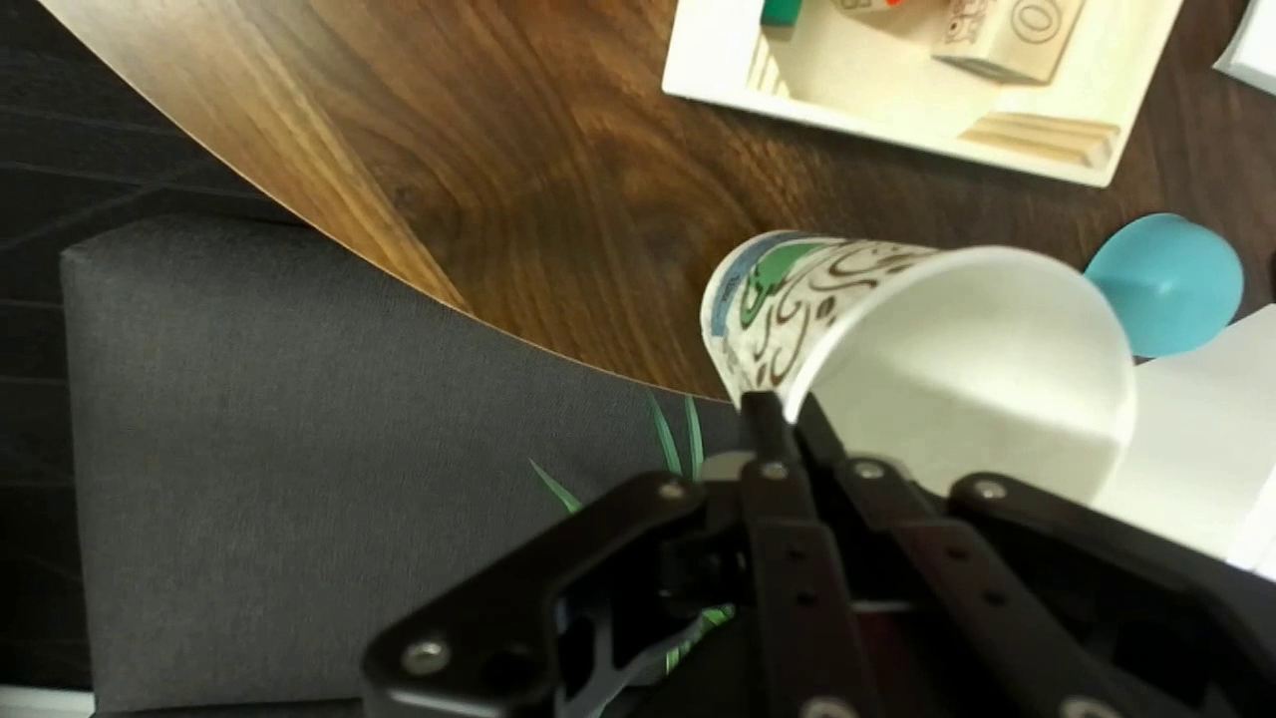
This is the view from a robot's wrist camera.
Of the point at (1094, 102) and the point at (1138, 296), the point at (1094, 102) is higher.
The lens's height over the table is 25.0 cm.
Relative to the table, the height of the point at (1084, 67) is 3.3 cm.
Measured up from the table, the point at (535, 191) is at 0.0 cm.
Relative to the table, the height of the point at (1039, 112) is 2.0 cm.
